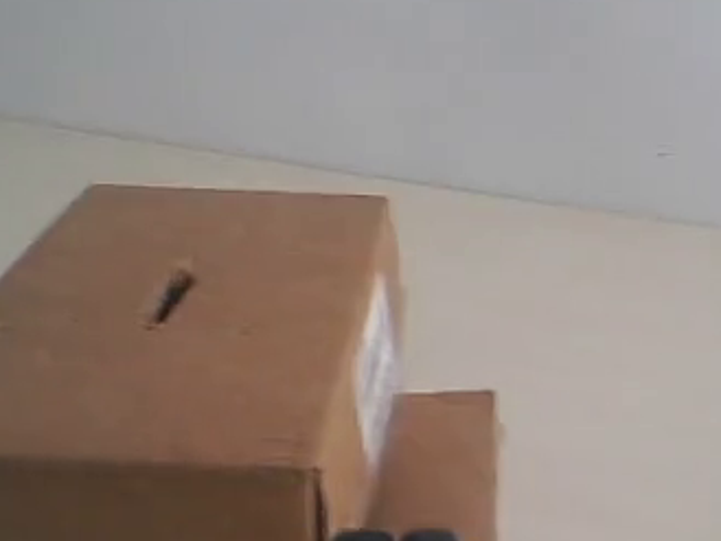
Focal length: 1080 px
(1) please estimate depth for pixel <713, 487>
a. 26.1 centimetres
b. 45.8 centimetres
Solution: b
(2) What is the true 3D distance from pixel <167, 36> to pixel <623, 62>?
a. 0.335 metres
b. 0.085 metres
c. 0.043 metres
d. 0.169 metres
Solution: a
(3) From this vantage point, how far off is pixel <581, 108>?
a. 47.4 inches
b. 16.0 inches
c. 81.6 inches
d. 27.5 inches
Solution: d
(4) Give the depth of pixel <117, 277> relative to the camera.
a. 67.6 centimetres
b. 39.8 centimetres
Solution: b
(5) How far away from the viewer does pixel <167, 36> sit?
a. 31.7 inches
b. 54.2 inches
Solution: a
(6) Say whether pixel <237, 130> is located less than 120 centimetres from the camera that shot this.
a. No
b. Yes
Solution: b
